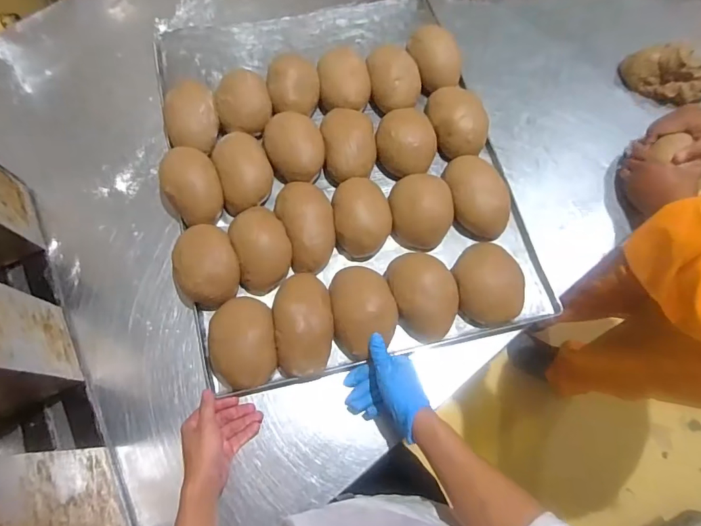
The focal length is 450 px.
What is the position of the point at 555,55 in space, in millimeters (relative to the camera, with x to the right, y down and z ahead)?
(400, -405, 947)

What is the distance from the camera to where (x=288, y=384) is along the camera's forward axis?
0.65 m

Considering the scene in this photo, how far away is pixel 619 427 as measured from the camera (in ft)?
5.06

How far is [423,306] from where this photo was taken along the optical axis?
690 mm

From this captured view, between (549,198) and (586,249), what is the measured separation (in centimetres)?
10.7

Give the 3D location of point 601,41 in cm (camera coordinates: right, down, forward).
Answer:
(50.0, -44.0, 97.3)

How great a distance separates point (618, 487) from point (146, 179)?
164.7 centimetres

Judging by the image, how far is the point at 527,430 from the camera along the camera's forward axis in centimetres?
154.2

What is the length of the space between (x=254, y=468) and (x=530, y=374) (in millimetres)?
1227

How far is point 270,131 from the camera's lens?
78.8cm

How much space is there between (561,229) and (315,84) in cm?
49.3

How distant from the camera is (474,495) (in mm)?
486

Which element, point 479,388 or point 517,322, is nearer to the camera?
point 517,322

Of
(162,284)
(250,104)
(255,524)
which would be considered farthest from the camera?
(250,104)

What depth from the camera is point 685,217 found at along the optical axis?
2.268 ft

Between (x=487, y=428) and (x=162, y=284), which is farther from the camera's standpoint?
(x=487, y=428)

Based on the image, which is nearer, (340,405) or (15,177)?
(340,405)

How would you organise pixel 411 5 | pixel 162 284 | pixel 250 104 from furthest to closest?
pixel 411 5 > pixel 250 104 > pixel 162 284

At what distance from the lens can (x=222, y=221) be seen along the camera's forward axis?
2.490 ft

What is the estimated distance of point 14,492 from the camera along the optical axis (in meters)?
0.42

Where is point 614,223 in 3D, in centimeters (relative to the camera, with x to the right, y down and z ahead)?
(46.9, -6.8, 84.1)

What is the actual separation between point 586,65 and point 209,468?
38.81 inches

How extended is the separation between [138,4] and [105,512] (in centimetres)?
91.4
